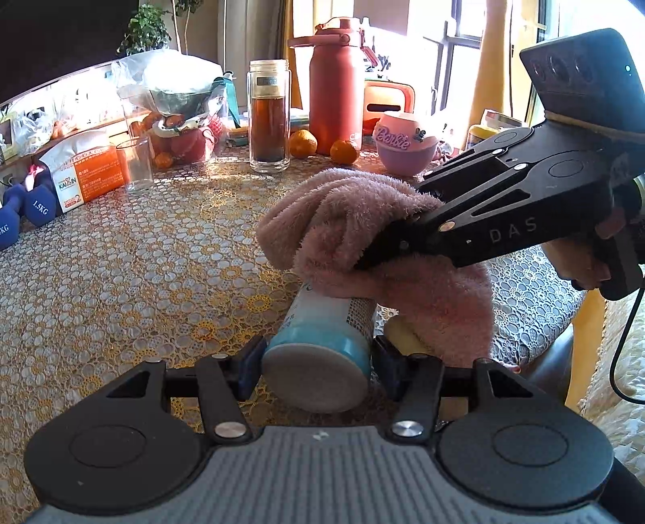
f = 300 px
Q: Estimate the distance from the camera to pixel (428, 80). Answer in cm.
A: 221 centimetres.
Q: Depth ordering question: pixel (437, 269) in front of pixel (442, 368) relative to the camera? Reply YES or NO.
A: NO.
Q: Estimate, in the real 3D scene, the distance from pixel (442, 368) to pixel (437, 269). Answer in cm.
A: 6 centimetres.
Q: Checking: how far is pixel (216, 396) from my camera right now in cm?
A: 8 centimetres.
Q: Estimate the camera's range to pixel (104, 182). Answer in cm.
A: 38 centimetres.
Q: What's the camera's distance to pixel (108, 115) in cm?
A: 122 centimetres.
Q: Distance from pixel (216, 396) to pixel (428, 80) in cm?
A: 293 centimetres.
